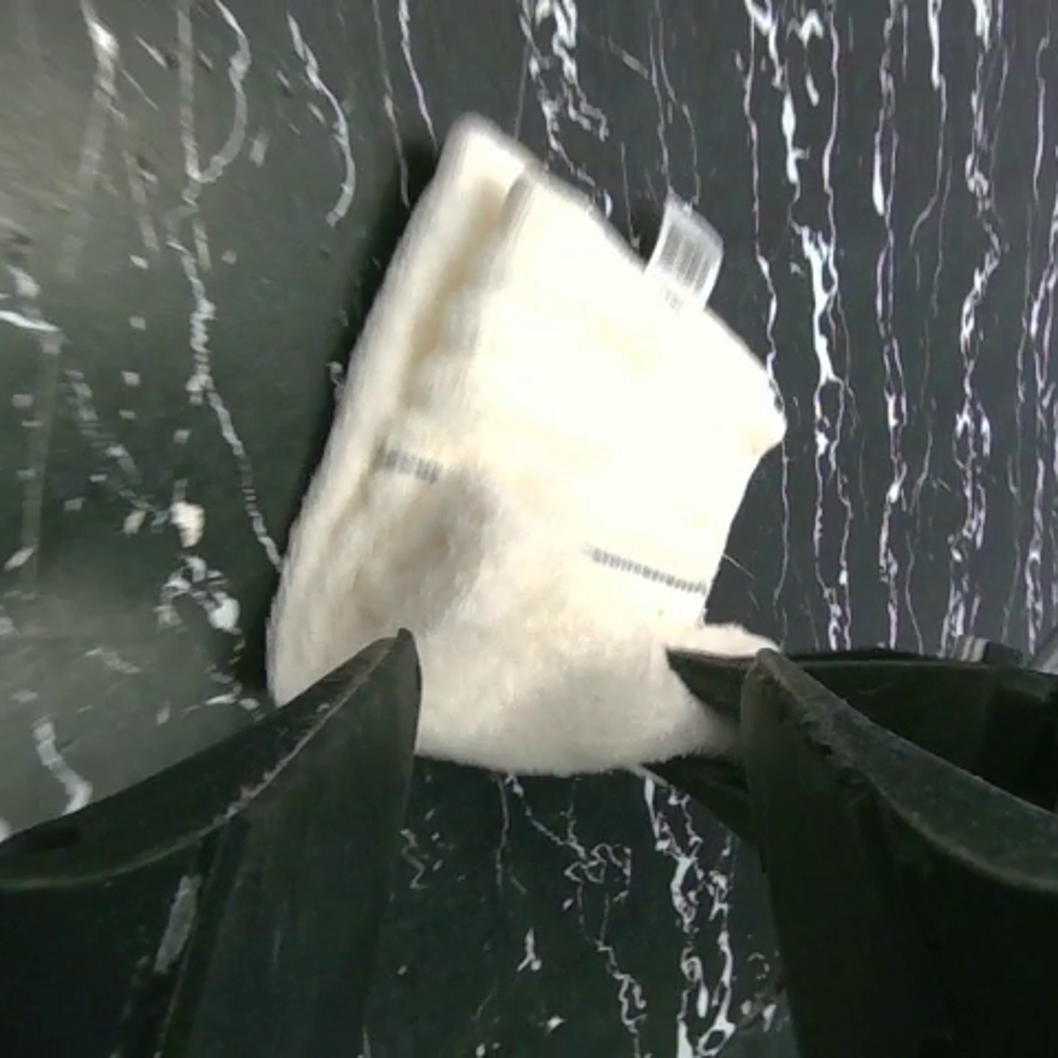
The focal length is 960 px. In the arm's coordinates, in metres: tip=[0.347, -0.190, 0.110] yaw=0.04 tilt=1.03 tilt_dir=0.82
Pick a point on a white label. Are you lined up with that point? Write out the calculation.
White label: pixel (684, 263)
Where the gripper would land, going straight down: (255, 563)
Error right in the picture ~ 0.148 m
Error up in the picture ~ 0.069 m
Picture right, in the arm's axes = (cos(yaw), sin(yaw)) = (cos(0.04), sin(0.04)) = (0.999, 0.040)
Picture up, in the arm's axes = (-sin(yaw), cos(yaw)) = (-0.040, 0.999)
Move = error right * picture right + error up * picture up = 0.148 * (0.999, 0.040) + 0.069 * (-0.040, 0.999) = (0.145, 0.075) m
Target = tip + move = (0.347, -0.190) + (0.145, 0.075) = (0.492, -0.115) m
Distance to move = sqrt(0.145**2 + 0.075**2) = 0.163 m
Lined up (within 0.02 m)? 0.163 >= 0.02, so no
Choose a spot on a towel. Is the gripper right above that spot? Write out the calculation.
Towel: pixel (554, 430)
Where the gripper would land, going straight down: (255, 563)
Error right in the picture ~ 0.072 m
Error up in the picture ~ 0.024 m
Picture right, in the arm's axes = (cos(yaw), sin(yaw)) = (cos(0.04), sin(0.04)) = (0.999, 0.040)
Picture up, in the arm's axes = (-sin(yaw), cos(yaw)) = (-0.040, 0.999)
Move = error right * picture right + error up * picture up = 0.072 * (0.999, 0.040) + 0.024 * (-0.040, 0.999) = (0.071, 0.027) m
Target = tip + move = (0.347, -0.190) + (0.071, 0.027) = (0.418, -0.163) m
Distance to move = sqrt(0.071**2 + 0.027**2) = 0.076 m
Lined up (within 0.02 m)? 0.076 >= 0.02, so no
